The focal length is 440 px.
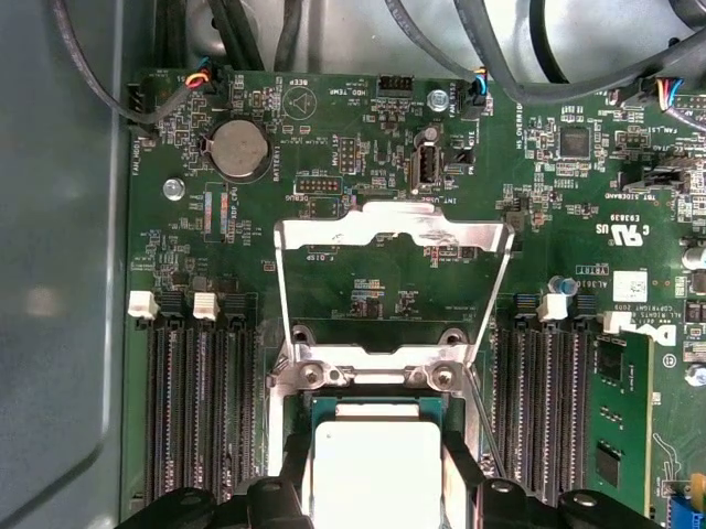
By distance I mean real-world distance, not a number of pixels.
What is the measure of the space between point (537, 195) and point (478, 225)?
26 millimetres

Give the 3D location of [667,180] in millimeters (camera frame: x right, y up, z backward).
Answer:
(113, 32, -154)

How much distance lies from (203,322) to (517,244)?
0.115 metres

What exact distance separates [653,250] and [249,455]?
0.547ft

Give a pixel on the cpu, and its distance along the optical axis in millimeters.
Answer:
(375,467), 144 millimeters

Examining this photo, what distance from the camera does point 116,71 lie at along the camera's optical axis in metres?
0.148

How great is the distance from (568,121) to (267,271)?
12.4 centimetres

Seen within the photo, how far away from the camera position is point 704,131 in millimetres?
150

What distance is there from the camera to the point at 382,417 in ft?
0.484

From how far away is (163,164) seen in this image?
0.157 m

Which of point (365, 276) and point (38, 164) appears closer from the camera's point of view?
point (38, 164)

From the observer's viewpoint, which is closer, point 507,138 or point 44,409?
point 44,409

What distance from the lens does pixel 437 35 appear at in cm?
17.4

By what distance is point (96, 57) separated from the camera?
13.8 centimetres

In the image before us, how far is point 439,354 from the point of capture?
158mm

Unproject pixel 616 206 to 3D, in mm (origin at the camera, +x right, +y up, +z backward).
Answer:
(99, 23, -162)

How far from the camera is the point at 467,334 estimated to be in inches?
6.29

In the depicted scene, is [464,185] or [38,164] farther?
[464,185]
